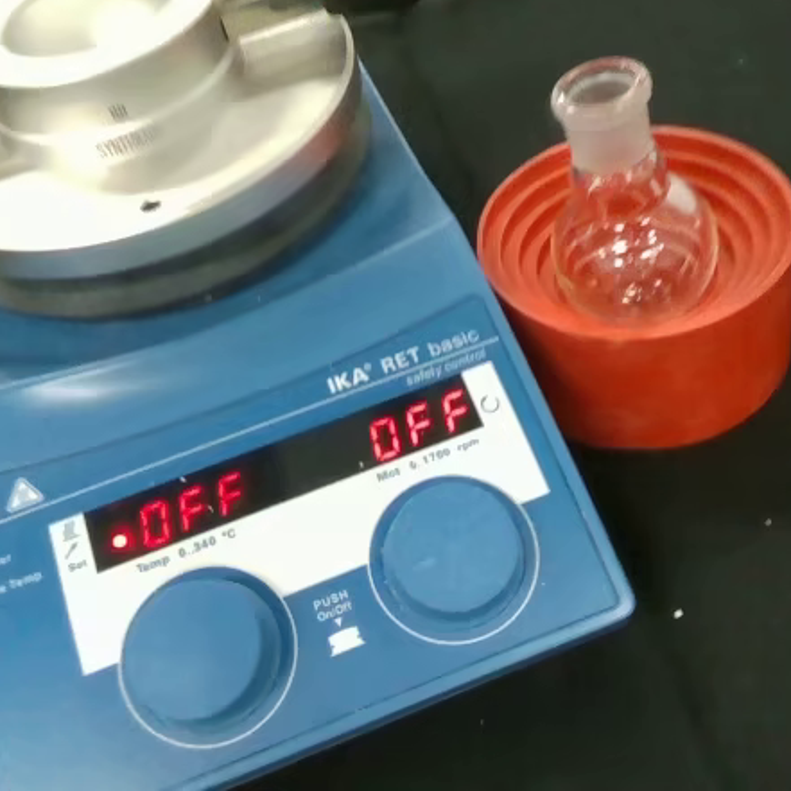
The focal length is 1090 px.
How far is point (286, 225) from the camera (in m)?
0.31
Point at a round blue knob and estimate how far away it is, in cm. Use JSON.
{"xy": [203, 639], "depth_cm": 25.1}
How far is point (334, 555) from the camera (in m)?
0.27
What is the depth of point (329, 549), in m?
0.27
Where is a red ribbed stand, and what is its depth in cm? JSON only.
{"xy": [675, 382], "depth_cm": 30.5}
